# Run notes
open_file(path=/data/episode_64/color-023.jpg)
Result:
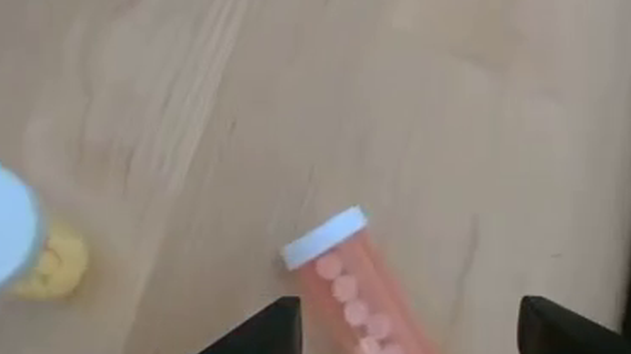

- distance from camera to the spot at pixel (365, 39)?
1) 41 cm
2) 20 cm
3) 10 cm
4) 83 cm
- 2
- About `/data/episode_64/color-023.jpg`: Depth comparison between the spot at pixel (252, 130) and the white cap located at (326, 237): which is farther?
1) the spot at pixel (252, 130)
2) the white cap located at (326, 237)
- 1
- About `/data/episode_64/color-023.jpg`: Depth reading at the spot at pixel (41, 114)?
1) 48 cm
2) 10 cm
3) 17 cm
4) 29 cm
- 3
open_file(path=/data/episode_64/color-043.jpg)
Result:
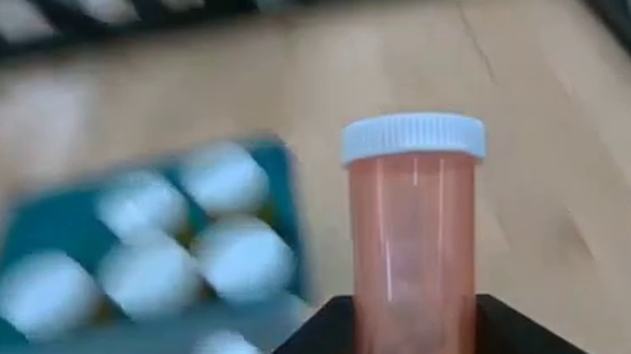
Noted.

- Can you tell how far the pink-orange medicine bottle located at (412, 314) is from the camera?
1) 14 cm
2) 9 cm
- 2
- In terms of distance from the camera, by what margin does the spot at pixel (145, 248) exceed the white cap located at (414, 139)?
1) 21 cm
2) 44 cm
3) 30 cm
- 1
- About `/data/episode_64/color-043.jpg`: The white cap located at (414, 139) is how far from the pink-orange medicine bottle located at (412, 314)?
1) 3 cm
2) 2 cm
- 1
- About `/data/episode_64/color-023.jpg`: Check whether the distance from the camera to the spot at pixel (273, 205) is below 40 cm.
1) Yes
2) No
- 1
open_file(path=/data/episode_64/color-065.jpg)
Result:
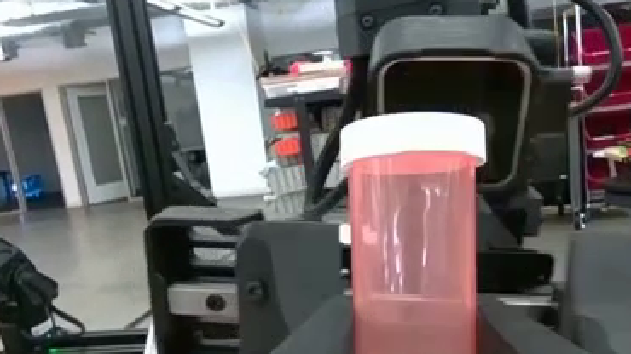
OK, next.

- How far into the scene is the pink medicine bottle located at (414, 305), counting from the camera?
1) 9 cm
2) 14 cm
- 1
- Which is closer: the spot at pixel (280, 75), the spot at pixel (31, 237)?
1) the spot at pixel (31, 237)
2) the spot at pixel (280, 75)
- 2
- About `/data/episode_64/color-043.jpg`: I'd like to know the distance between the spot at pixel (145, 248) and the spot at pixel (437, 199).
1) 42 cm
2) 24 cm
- 2
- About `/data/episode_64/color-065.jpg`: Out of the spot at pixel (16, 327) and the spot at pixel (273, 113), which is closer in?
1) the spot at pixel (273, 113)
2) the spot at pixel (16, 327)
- 2
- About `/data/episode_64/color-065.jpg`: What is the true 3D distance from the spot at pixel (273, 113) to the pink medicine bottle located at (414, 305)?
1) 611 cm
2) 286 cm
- 2
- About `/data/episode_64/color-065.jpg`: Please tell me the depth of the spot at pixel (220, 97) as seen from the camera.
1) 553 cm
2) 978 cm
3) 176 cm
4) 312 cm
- 1
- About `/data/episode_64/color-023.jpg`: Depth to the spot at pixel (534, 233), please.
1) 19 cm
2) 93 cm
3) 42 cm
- 1
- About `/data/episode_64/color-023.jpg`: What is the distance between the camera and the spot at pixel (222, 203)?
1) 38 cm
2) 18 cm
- 2
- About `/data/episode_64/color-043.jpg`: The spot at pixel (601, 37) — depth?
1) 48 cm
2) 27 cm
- 1
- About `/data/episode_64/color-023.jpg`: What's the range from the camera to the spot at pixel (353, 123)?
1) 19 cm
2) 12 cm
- 1
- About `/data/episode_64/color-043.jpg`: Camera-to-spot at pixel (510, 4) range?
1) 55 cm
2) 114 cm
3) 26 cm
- 1
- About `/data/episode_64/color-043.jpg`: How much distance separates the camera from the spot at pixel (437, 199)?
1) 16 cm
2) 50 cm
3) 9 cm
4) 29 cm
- 3
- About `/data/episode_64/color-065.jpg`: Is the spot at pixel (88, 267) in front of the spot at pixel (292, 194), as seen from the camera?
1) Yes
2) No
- 2
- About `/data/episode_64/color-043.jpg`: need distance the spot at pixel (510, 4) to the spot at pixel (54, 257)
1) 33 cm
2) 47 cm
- 2
